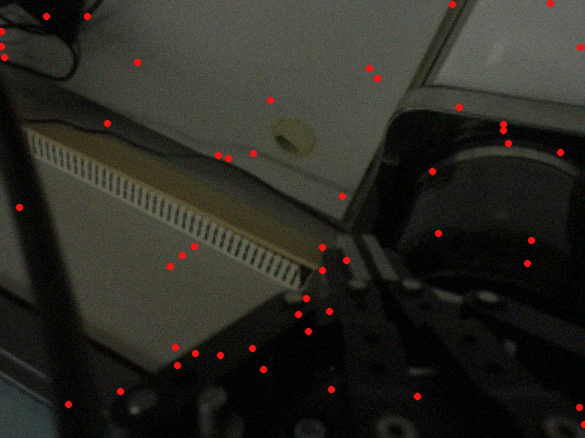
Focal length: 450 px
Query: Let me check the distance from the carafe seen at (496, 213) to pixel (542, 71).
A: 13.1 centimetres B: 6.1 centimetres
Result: A
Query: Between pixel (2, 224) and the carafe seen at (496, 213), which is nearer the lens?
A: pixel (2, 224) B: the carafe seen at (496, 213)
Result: B
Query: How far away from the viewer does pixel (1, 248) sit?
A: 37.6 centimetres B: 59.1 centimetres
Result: B
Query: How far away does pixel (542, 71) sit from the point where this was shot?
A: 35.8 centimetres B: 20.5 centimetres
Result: A
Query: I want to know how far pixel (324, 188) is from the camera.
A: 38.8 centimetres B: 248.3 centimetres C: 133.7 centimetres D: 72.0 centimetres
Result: D
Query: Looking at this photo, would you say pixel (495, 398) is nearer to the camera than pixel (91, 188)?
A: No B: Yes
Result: B
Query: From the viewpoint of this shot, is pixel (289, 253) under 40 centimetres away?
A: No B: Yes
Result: A
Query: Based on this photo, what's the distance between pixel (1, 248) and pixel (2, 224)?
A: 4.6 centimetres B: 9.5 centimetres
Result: A
